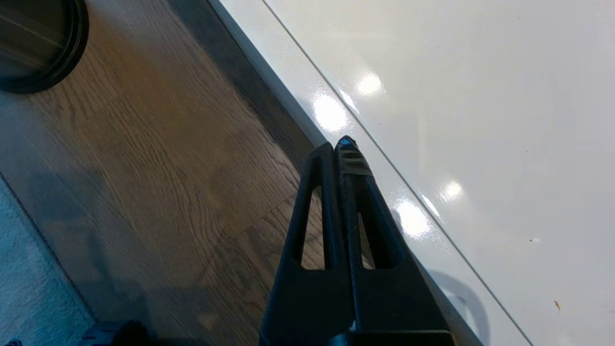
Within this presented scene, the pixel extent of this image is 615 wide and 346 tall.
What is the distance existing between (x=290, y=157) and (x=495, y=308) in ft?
1.460

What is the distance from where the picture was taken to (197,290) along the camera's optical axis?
0.594 meters

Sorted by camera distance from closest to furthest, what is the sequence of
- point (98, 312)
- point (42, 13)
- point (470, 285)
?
point (470, 285) → point (42, 13) → point (98, 312)

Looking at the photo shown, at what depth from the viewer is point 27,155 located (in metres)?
0.616

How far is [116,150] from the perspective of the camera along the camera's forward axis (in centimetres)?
60.8

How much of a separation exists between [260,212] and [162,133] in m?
0.212

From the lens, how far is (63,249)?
60.7 centimetres

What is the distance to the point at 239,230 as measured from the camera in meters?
0.593

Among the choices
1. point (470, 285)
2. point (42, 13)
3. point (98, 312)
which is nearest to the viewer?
point (470, 285)

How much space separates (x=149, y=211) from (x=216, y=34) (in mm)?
316

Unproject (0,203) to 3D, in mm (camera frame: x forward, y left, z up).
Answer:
(614, 530, -52)

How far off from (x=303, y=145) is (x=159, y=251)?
29.7 cm

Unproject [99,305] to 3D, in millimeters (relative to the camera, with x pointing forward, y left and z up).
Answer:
(601, 350, -222)

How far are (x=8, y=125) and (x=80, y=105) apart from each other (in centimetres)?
13.5

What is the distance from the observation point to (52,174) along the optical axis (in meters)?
0.612

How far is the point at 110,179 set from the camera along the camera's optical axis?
1.992 ft

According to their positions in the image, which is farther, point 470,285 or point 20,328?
point 20,328

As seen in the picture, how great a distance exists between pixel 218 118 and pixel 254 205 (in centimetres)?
15.6

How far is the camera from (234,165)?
596 mm

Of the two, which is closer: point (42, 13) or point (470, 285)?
point (470, 285)

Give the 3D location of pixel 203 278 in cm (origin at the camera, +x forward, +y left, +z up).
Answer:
(59.4, 17.3, -17.3)

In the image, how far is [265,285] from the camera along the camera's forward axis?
588 mm
